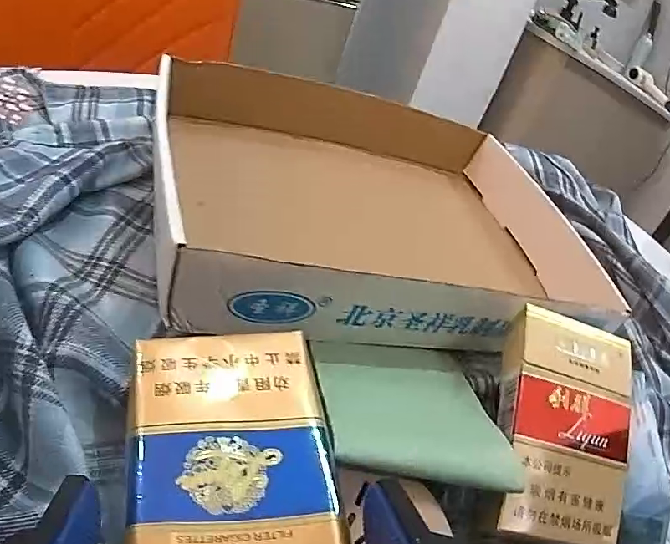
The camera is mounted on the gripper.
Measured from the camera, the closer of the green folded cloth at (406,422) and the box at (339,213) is the green folded cloth.
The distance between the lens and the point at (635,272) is 33 cm.
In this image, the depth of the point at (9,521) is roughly 10 cm.
